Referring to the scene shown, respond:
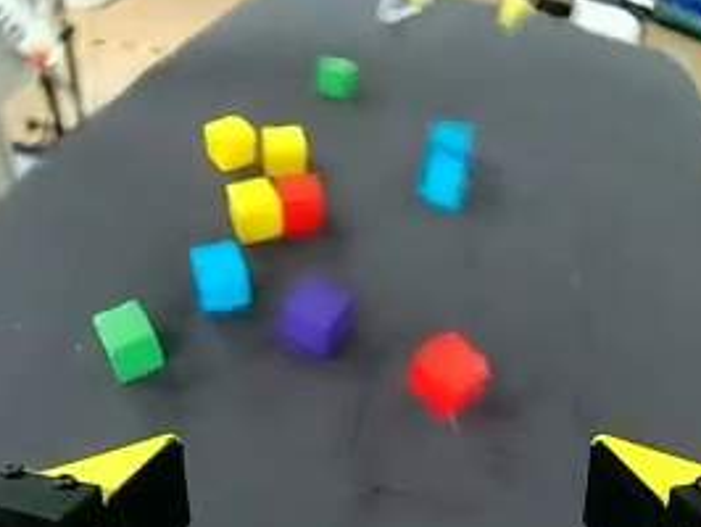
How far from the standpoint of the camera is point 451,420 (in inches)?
11.67

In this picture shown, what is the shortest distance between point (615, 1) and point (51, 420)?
111.02 inches

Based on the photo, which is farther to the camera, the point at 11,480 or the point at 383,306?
the point at 383,306

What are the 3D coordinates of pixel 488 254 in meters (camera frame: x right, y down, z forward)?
(0.099, -0.007, 0.393)

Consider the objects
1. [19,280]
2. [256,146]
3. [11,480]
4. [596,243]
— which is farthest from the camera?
[256,146]

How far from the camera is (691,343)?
13.25 inches

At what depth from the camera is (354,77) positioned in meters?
0.54

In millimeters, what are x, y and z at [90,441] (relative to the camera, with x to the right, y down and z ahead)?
(-144, 97, 272)

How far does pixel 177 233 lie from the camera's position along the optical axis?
39.3 cm

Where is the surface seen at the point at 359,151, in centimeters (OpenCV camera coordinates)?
(0.7, -9.7, 47.8)

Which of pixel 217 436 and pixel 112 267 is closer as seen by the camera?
pixel 217 436

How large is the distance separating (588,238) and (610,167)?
119 millimetres

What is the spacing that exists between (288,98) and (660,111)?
444 mm

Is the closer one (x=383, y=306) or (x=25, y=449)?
(x=25, y=449)

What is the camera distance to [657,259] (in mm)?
396

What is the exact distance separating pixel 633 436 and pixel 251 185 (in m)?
0.30

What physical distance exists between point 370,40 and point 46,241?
0.46 m

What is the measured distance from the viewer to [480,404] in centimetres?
30.4

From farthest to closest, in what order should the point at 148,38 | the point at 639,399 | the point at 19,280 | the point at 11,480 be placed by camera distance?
the point at 148,38, the point at 19,280, the point at 639,399, the point at 11,480

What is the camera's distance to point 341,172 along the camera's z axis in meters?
0.45

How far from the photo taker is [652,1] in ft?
9.94

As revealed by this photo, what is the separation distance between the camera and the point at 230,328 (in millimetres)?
335

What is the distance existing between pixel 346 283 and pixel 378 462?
0.13m
